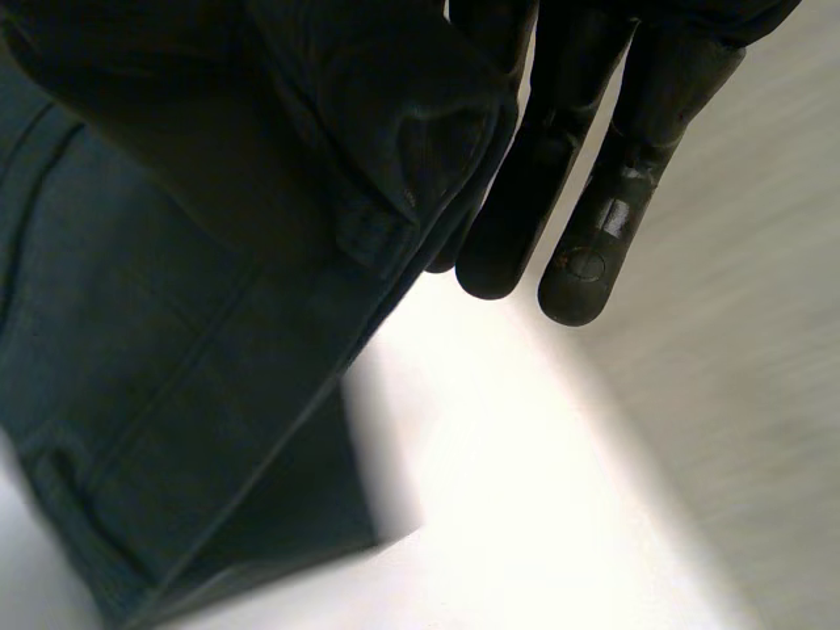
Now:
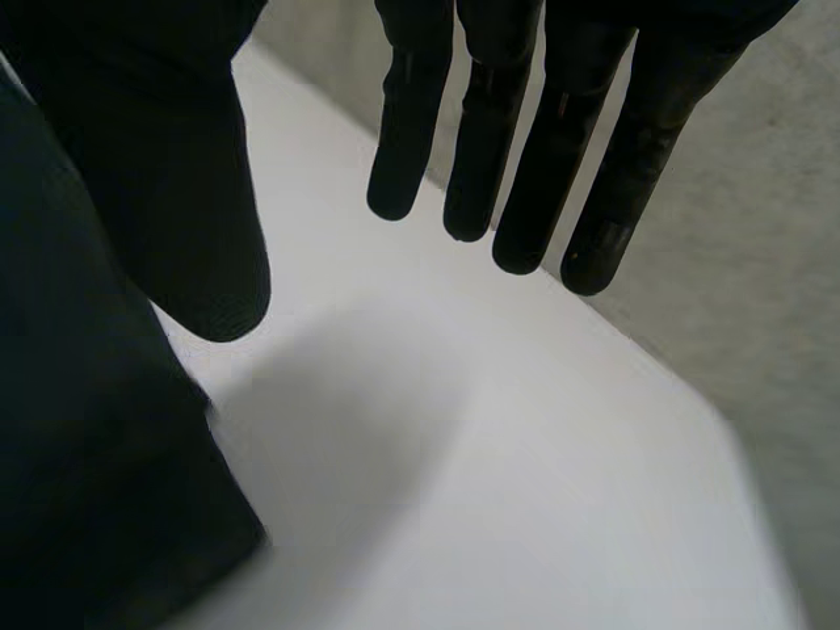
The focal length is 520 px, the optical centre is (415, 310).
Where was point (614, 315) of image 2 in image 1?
[719, 549]
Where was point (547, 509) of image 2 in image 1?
out of view
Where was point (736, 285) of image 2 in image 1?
out of view
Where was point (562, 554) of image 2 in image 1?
out of view
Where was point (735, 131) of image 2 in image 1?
out of view
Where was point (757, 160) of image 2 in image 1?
out of view
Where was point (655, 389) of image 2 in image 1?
out of view
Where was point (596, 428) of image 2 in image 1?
out of view
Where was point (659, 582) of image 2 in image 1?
out of view
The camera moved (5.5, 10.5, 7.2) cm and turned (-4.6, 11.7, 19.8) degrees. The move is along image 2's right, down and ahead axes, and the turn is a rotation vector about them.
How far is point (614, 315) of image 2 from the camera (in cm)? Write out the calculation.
In image 1: (719, 549)
Lens distortion: small
Corrected for the turn = (719, 549) rotated by (4.6, -11.7, -19.8) degrees = (633, 395)
Disparity in y = 395 - 315 = 80 px
Pixels from centre = 395 - 310 = 85 px
Depth = (focal length * move down - pixels from centre * move ahead) / disparity = (520 * 10.5 - 85 * 7.2) / 80 = (5460 - 612) / 80 = 4848 / 80 = 60.6 cm
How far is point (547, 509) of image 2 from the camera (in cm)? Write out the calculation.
In image 1: out of view, so can't triangulate
Depth: about 28.7 cm
